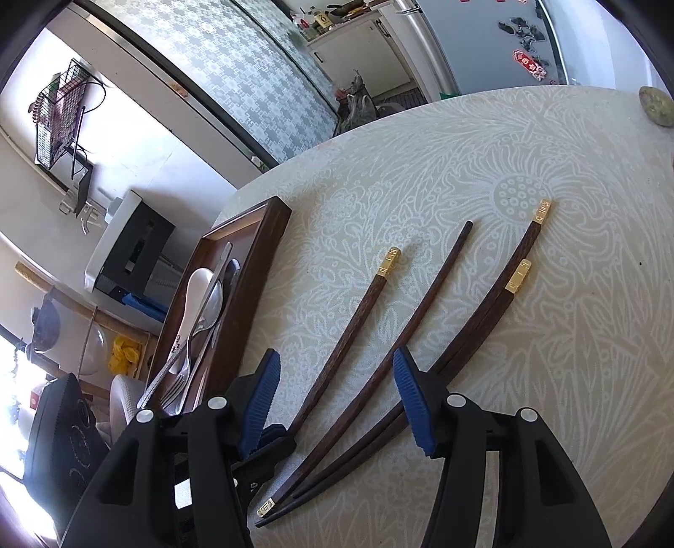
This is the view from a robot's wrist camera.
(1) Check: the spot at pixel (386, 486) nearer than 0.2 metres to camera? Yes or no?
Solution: Yes.
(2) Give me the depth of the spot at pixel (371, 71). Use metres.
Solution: Approximately 1.436 metres.
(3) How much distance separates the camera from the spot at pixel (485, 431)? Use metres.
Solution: Approximately 0.060 metres.
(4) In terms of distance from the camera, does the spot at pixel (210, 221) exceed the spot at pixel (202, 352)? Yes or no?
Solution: Yes.
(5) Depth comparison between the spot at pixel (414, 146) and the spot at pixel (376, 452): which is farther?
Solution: The spot at pixel (414, 146).
